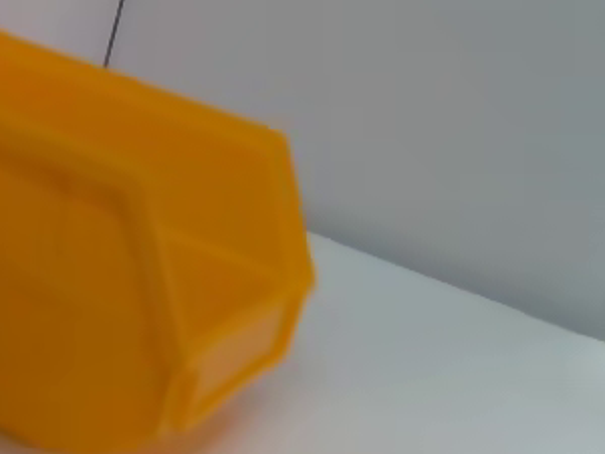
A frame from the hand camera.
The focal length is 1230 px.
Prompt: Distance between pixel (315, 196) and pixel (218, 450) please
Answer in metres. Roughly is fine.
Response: roughly 0.38 metres

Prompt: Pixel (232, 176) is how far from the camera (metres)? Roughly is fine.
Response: roughly 0.55 metres

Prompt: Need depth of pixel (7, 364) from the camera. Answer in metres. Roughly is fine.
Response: roughly 0.46 metres

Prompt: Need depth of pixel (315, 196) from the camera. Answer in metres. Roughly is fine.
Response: roughly 0.87 metres

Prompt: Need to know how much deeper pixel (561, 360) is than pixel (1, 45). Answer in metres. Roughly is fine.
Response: roughly 0.17 metres

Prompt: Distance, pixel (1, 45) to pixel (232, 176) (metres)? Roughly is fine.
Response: roughly 0.13 metres

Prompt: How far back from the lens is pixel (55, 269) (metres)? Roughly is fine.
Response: roughly 0.44 metres

